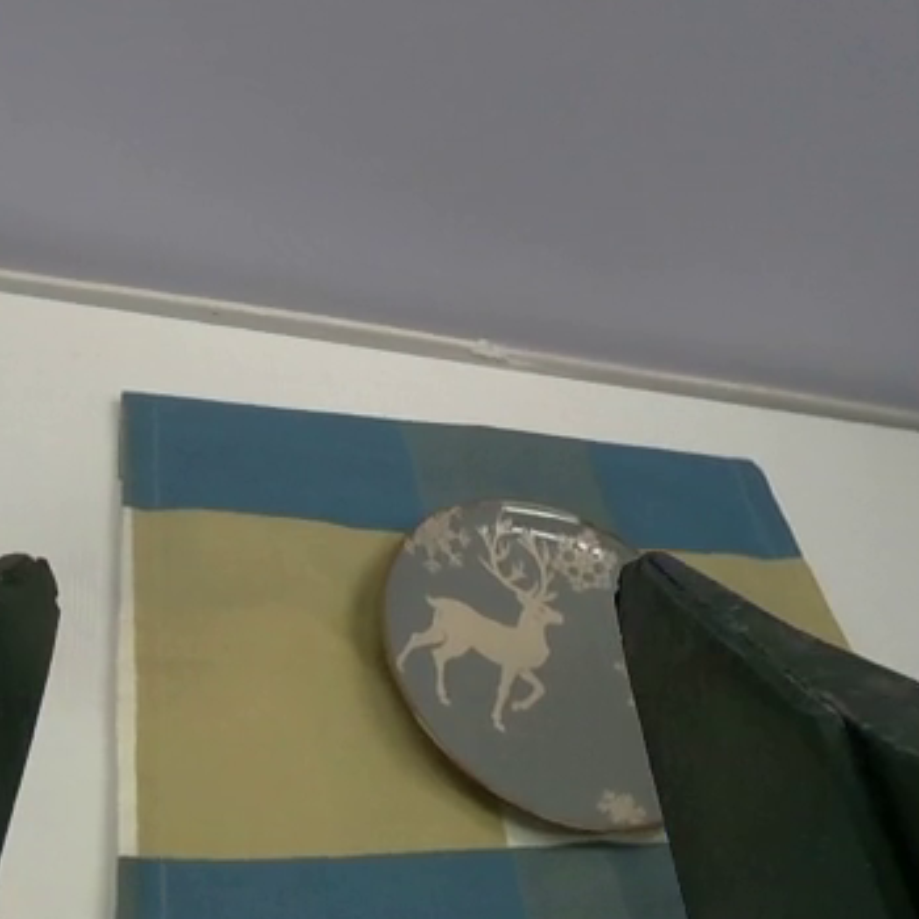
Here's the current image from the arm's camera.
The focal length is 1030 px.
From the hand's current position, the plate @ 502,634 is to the right.
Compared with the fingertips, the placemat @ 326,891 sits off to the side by 16 mm left.
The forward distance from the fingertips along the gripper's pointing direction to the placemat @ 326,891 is 54 mm.
